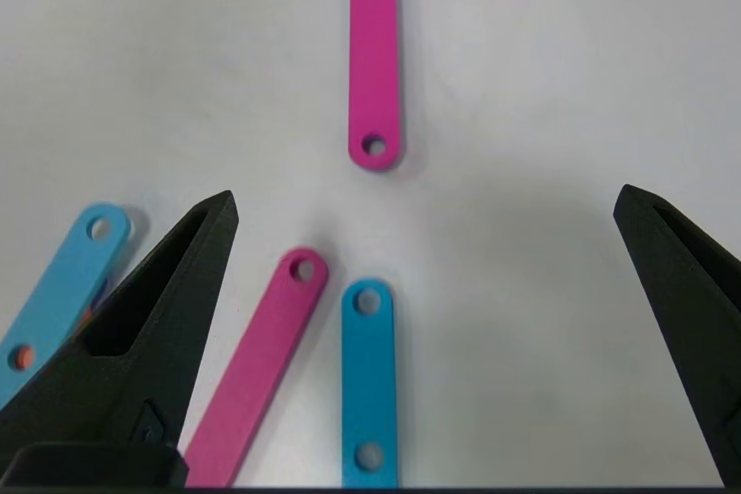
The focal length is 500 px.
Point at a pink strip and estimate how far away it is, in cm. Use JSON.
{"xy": [288, 302], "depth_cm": 17.7}
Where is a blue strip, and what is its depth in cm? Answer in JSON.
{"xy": [370, 428], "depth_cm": 16.5}
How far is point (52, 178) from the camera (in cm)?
20.2
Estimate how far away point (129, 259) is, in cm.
19.1
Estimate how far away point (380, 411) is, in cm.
16.6
